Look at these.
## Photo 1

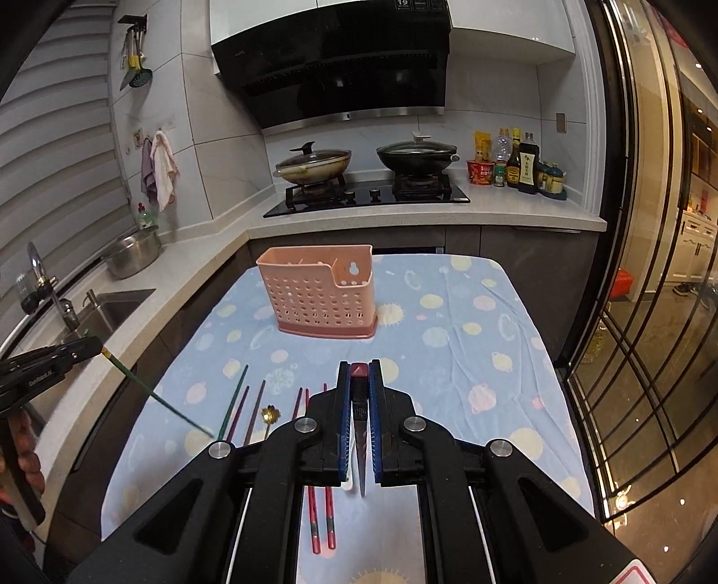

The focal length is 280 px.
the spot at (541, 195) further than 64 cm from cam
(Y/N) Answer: Y
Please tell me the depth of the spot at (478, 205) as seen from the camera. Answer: 83.4 cm
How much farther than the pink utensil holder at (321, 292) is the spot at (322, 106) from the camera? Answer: 60.1 cm
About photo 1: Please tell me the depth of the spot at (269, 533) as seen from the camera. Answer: 3.5 cm
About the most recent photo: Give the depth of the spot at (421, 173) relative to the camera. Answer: 97.0 cm
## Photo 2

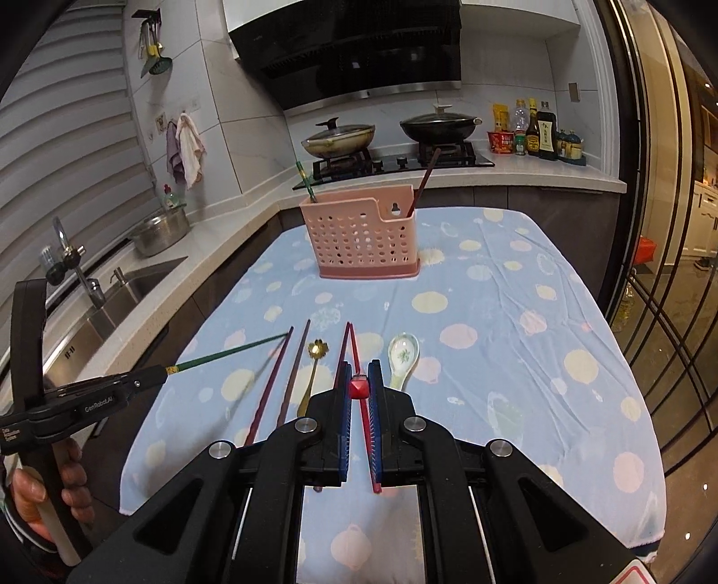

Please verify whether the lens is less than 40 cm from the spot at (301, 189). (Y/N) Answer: N
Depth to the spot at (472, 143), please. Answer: 114.2 cm
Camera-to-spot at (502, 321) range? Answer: 34.1 cm
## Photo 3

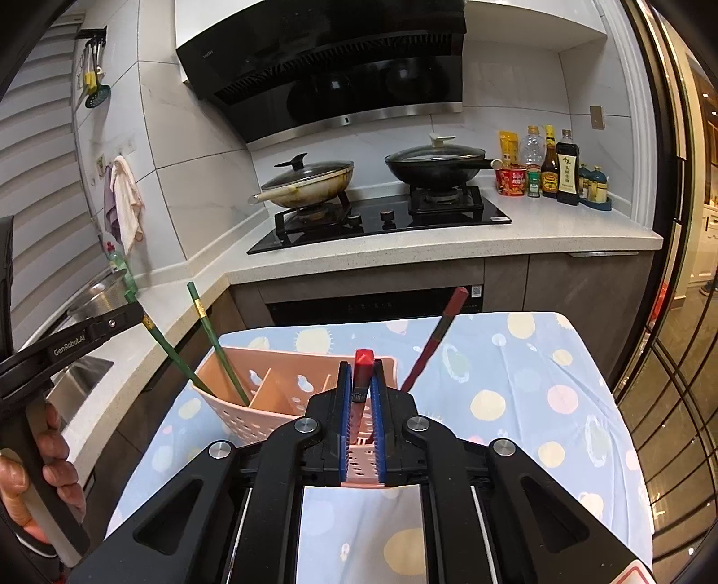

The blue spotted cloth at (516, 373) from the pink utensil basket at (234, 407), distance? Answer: 34.5 cm
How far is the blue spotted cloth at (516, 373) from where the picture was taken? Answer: 33.2 cm
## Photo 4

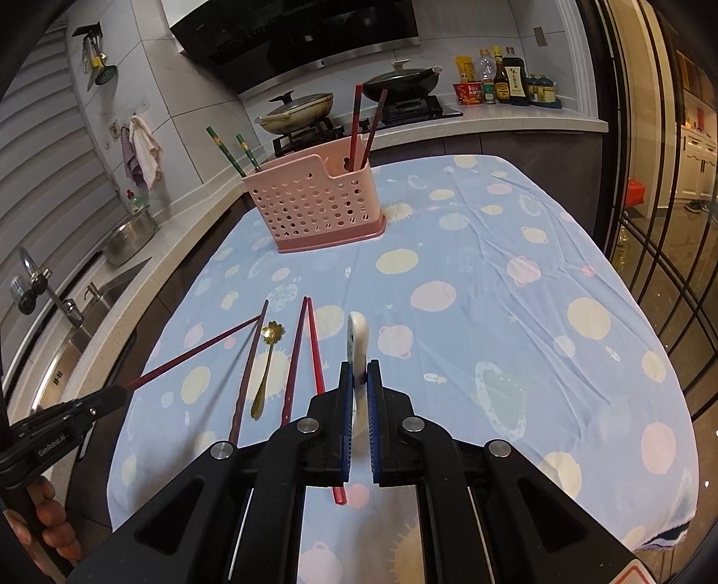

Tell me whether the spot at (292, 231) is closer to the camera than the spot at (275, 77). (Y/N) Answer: Y
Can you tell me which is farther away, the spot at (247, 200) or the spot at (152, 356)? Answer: the spot at (247, 200)
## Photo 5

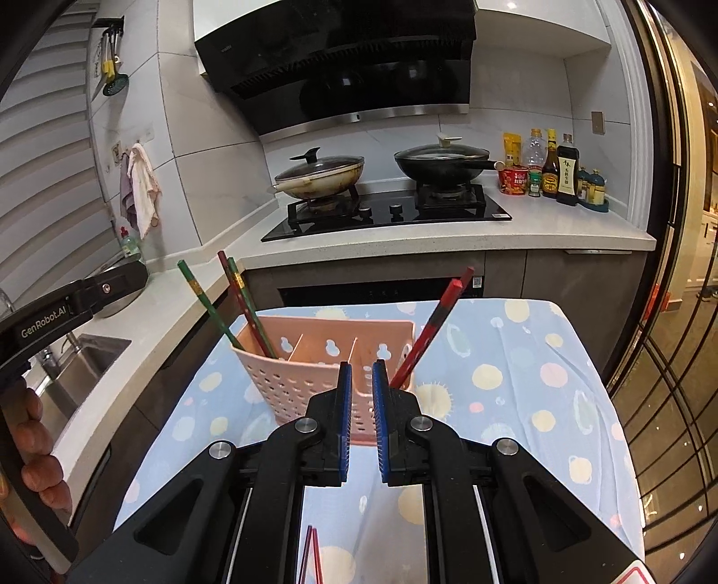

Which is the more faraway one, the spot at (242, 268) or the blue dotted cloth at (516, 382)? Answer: the spot at (242, 268)
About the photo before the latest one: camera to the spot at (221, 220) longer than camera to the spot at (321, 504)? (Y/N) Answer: Y
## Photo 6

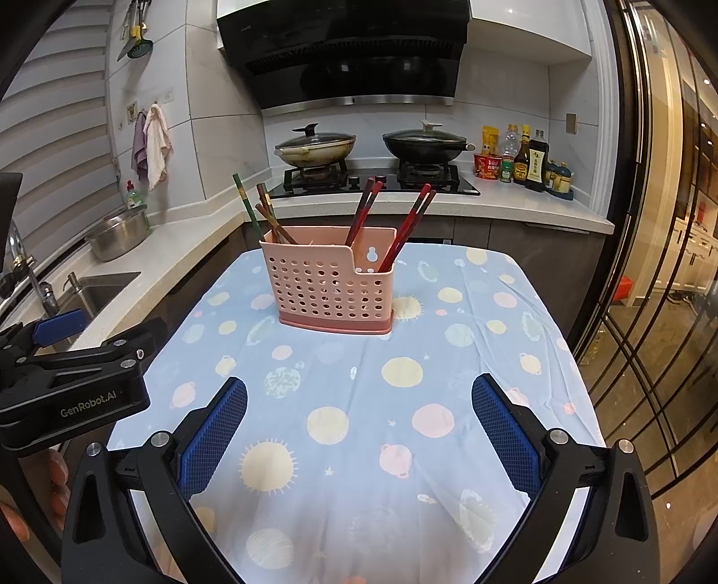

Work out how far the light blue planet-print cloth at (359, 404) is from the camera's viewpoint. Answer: 31.9 cm
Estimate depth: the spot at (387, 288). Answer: 37.4 cm
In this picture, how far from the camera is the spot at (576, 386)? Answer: 29.7 cm
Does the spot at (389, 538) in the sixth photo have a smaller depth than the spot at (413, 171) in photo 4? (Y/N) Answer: Y
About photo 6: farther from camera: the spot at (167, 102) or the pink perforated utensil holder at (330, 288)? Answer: the spot at (167, 102)
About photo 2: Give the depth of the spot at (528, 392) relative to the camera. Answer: 25.1 cm
